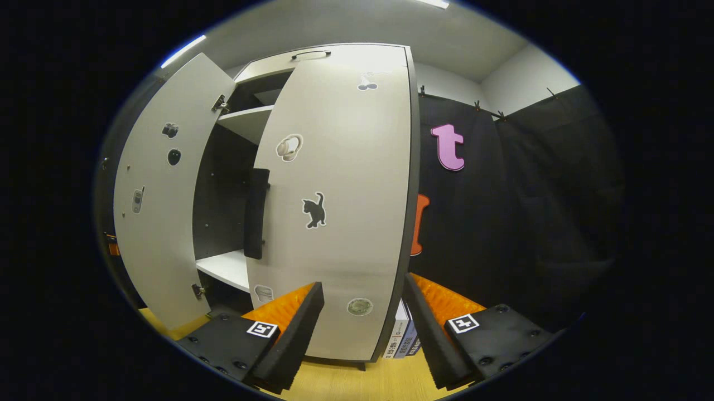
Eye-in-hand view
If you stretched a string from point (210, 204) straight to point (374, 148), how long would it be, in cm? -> 47.8cm
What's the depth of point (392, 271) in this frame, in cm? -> 24.8cm
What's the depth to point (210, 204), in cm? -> 38.3cm
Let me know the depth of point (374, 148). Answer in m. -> 0.253m
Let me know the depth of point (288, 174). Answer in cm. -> 25.4cm
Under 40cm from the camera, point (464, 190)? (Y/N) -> N
